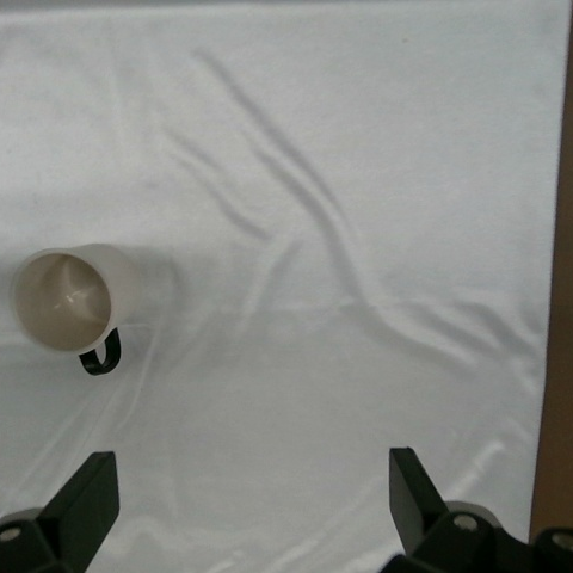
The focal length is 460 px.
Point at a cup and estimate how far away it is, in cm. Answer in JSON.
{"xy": [72, 295], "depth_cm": 48.2}
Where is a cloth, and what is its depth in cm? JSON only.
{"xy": [321, 176], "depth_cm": 45.5}
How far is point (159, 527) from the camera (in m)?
0.535
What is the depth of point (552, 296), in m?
0.474
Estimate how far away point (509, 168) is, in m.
0.449
